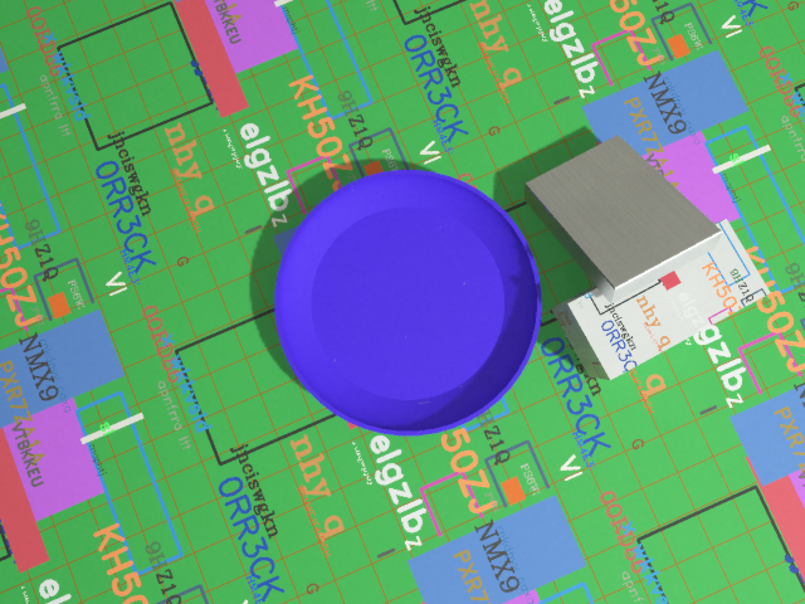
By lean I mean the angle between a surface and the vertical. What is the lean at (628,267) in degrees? About 63 deg
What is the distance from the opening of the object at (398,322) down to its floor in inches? About 0.4 inches
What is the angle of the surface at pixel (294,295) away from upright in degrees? About 55 deg
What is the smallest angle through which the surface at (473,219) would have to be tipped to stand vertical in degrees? About 59 deg
